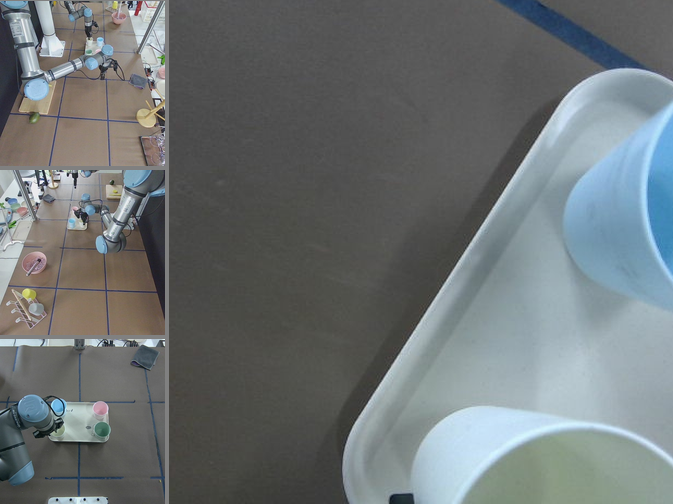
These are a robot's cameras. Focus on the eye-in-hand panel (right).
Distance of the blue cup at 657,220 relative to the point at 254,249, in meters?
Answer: 0.172 m
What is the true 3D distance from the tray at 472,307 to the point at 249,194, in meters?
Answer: 0.107 m
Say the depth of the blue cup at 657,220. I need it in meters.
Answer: 0.223 m
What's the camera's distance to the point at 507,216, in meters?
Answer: 0.218 m
